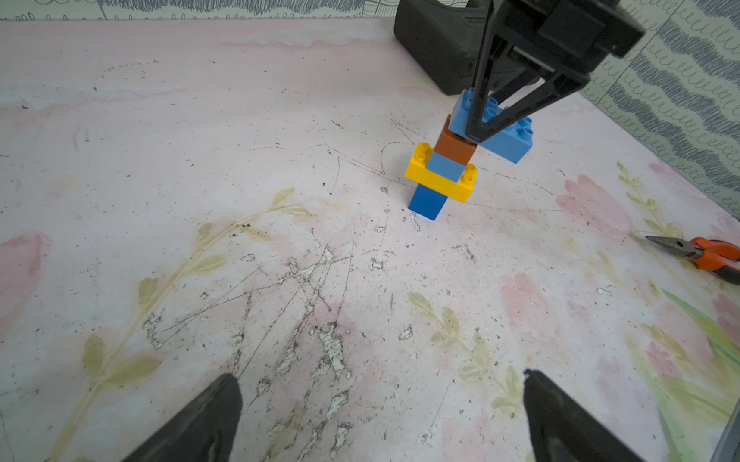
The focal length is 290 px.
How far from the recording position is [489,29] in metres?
0.164

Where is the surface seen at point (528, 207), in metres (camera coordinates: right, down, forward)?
(0.197, -0.028, 0.352)

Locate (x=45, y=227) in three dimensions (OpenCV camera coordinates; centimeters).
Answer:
(-24.9, -0.3, 23.3)

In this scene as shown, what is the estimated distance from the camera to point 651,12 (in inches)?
19.57

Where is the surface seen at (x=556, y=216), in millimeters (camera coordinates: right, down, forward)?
(234, -17, 353)

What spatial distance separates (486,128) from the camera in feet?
0.704

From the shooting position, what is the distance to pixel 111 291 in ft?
0.715

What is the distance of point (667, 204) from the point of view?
41.6 cm

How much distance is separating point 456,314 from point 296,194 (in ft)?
0.614

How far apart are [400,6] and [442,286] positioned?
459 mm

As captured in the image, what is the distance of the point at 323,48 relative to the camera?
0.454 m

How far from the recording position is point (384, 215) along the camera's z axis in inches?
11.91

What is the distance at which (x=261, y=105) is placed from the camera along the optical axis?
0.355 m

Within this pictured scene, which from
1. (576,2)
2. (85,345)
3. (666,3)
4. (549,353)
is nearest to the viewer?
(576,2)

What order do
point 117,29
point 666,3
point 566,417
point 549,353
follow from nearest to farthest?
point 566,417
point 549,353
point 117,29
point 666,3

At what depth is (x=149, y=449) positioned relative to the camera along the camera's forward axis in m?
0.068

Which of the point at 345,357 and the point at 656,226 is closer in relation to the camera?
the point at 345,357

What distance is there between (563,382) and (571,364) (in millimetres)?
20

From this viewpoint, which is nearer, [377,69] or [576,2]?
[576,2]

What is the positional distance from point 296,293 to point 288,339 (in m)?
0.035

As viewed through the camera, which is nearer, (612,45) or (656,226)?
(612,45)

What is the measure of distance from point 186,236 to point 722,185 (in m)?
0.828

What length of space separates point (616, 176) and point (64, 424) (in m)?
0.638
